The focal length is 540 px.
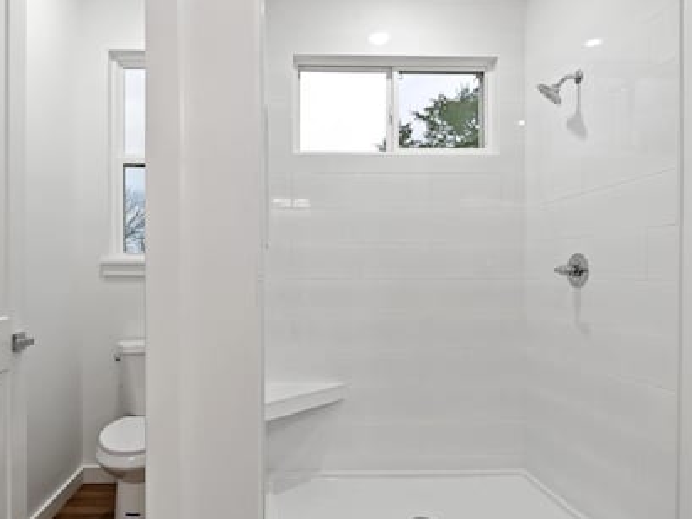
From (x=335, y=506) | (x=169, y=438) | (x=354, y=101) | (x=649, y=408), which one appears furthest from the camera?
(x=354, y=101)

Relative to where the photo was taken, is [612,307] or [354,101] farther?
[354,101]

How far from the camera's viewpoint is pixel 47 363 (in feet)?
7.70

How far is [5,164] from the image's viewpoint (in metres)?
1.65

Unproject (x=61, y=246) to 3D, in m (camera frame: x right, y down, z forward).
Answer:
(-1.41, -0.06, 2.56)

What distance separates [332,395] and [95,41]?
86.8 inches

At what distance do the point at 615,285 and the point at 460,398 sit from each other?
900mm

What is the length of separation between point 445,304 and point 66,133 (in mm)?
2040

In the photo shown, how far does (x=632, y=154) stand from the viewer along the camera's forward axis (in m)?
1.89

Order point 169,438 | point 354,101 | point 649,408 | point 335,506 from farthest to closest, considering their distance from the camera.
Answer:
1. point 354,101
2. point 335,506
3. point 649,408
4. point 169,438

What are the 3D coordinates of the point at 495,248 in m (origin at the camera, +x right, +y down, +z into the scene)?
(0.68, -0.05, 2.61)

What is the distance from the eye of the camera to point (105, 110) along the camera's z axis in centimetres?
280

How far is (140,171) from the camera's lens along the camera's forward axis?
2952mm

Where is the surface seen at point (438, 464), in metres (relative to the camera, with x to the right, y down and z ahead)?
(0.42, 0.94, 2.54)

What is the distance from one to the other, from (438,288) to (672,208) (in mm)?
1056

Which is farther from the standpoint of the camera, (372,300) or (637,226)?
(372,300)

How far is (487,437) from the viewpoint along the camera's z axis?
259 centimetres

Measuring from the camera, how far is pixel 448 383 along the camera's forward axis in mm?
2563

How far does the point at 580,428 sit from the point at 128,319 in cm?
215

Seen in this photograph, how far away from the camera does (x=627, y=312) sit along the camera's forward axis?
1.91 meters

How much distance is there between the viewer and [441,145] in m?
2.68

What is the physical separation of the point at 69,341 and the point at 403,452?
5.68ft

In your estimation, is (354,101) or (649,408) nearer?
(649,408)
